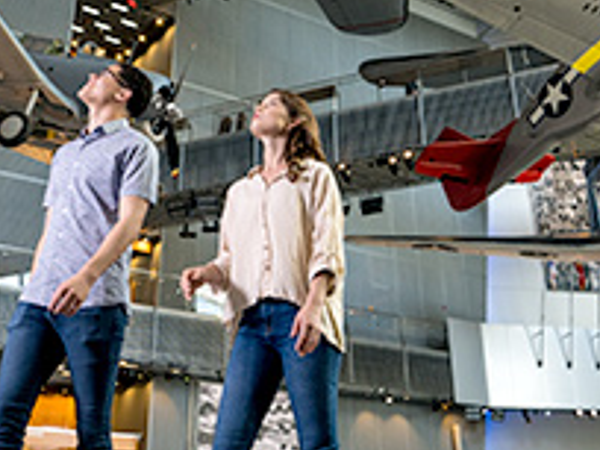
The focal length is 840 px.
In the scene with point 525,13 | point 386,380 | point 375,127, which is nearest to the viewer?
point 525,13

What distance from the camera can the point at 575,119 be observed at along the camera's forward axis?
10.3 m

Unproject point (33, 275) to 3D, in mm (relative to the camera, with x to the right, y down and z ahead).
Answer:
(-819, 149, 2509)

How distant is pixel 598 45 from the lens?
871 centimetres

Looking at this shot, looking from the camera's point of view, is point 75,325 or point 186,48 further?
point 186,48

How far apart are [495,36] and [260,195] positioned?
1591cm

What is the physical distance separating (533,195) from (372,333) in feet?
23.7

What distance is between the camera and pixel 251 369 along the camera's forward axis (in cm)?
253

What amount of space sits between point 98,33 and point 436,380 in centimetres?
1142

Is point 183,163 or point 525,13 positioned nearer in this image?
point 525,13

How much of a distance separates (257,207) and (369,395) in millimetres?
16423

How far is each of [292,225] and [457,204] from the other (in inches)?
391

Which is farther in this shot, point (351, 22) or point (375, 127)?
point (375, 127)

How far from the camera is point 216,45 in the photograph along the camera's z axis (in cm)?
1915

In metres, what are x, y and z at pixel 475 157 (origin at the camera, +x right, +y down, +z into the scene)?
(2.36, -1.01, 12.13)

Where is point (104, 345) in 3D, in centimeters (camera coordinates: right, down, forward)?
(-59, 35, 248)

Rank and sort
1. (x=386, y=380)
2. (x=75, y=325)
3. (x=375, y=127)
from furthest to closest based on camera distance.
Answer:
1. (x=386, y=380)
2. (x=375, y=127)
3. (x=75, y=325)

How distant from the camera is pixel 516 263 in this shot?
70.7 feet

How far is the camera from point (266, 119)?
2.72 meters

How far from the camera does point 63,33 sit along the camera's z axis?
52.4 ft

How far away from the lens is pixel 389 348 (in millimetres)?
18909

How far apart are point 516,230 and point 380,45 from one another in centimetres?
591

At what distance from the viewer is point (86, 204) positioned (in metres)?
2.57
